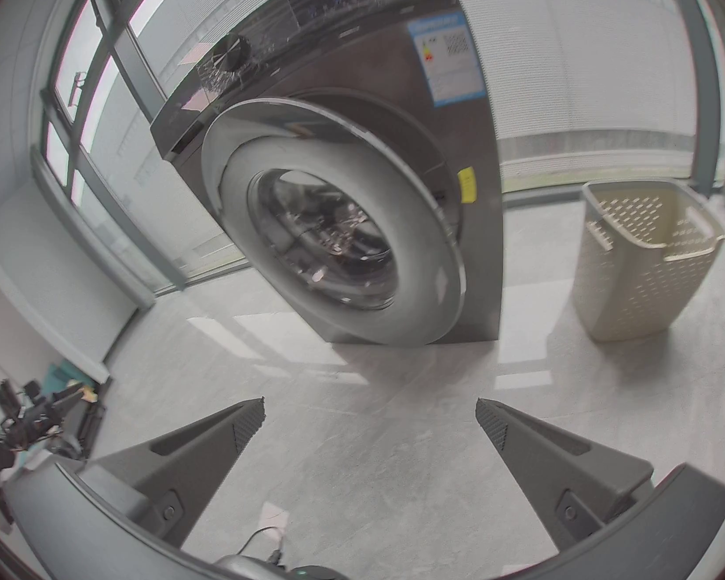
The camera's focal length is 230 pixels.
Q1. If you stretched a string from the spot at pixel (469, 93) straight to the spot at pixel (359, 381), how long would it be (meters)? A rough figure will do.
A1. 0.73 meters

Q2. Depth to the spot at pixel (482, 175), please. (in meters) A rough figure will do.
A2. 0.28 meters

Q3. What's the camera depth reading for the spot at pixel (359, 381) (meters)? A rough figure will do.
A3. 0.70 meters

